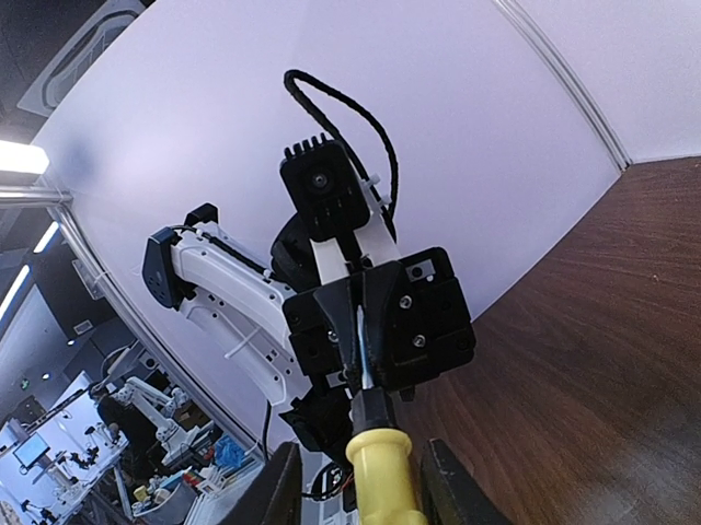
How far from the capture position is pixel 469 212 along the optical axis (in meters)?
0.687

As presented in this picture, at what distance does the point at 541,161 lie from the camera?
68.2 centimetres

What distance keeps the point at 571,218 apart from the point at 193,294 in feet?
2.376

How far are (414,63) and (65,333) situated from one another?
3.005 feet

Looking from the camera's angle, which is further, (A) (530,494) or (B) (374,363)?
(A) (530,494)

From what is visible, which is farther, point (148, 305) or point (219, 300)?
point (148, 305)

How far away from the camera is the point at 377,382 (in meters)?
0.118

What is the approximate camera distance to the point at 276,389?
439 mm

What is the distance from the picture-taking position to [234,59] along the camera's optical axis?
62.8 cm

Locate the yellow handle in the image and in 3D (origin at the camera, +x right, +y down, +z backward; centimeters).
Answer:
(383, 481), at (0.7, 5.4, -8.0)

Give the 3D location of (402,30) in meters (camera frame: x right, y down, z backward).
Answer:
(0.093, -0.458, -0.638)

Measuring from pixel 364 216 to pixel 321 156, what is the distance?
0.038m

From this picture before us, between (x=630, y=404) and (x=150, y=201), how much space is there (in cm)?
80.6

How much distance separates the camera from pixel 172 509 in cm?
128.9

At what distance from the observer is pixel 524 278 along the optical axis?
2.023ft

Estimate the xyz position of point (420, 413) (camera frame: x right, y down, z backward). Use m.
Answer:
(0.096, 0.230, -0.518)

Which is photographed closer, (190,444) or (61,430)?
(190,444)

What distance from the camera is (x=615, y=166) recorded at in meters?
0.690
